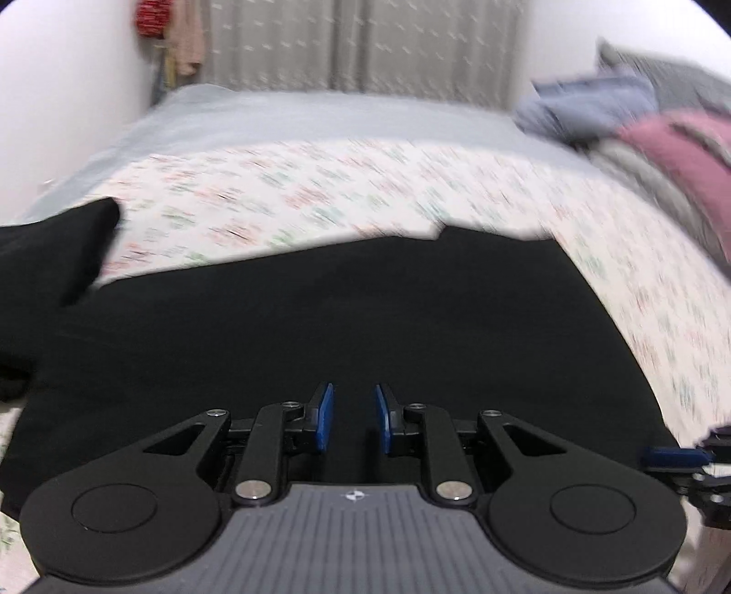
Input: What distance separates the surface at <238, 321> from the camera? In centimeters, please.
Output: 22 centimeters
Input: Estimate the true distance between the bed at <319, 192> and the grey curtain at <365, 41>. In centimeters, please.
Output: 208 centimeters
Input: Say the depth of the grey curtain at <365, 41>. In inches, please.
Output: 67 inches
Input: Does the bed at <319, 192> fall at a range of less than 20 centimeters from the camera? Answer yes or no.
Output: No
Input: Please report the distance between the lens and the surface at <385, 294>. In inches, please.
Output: 10 inches
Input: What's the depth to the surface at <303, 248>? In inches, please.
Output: 11 inches
